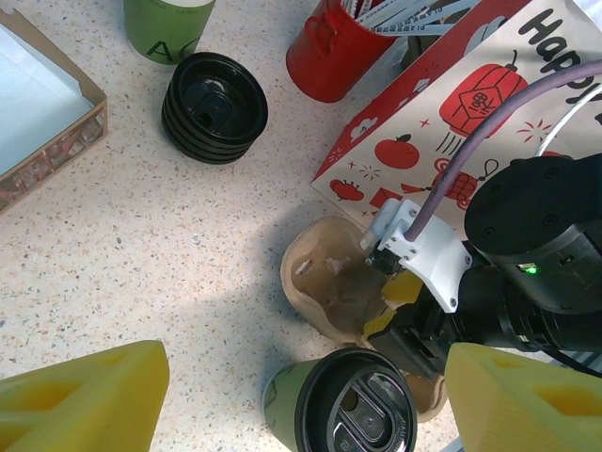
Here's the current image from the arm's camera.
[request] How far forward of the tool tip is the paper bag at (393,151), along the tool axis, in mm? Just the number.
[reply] 251
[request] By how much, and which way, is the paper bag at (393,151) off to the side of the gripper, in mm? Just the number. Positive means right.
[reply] +76
